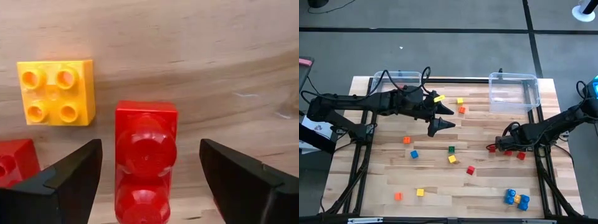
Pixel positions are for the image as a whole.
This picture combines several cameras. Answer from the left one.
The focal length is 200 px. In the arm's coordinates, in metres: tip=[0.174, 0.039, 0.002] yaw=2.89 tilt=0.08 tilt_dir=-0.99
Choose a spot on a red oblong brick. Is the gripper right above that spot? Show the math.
Red oblong brick: pixel (145, 158)
Where the gripper would land: (154, 147)
Gap right in the picture ≈ -0.005 m
Gap up in the picture ≈ 0.007 m (as if seen from straight overhead; perspective puts the point's pixel below the landing spot)
Picture right, in the arm's axes = (cos(yaw), sin(yaw)) = (cos(2.89), sin(2.89)) = (-0.969, 0.249)
Picture up, in the arm's axes = (-sin(yaw), cos(yaw)) = (-0.249, -0.969)
Move = gap right × picture right + gap up × picture up = -0.005 × (-0.969, 0.249) + 0.007 × (-0.249, -0.969) = (0.003, -0.008) m
New position = tip + move = (0.174, 0.039) + (0.003, -0.008) = (0.177, 0.031) m
Distance to move = √(0.003² + (-0.008)²) = 0.009 m
Lined up (within 0.02 m)? 0.009 < 0.02, so yes
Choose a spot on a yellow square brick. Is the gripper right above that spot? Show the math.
Yellow square brick: pixel (56, 92)
Where the gripper would land: (154, 147)
Gap right in the picture ≈ -0.047 m
Gap up in the picture ≈ 0.031 m
Picture right, in the arm's axes = (cos(yaw), sin(yaw)) = (cos(2.89), sin(2.89)) = (-0.969, 0.249)
Picture up, in the arm's axes = (-sin(yaw), cos(yaw)) = (-0.249, -0.969)
Move = gap right × picture right + gap up × picture up = -0.047 × (-0.969, 0.249) + 0.031 × (-0.249, -0.969) = (0.038, -0.042) m
New position = tip + move = (0.174, 0.039) + (0.038, -0.042) = (0.212, -0.003) m
Distance to move = √(0.038² + (-0.042)²) = 0.057 m
Lined up (within 0.02 m)? 0.057 ≥ 0.02, so no
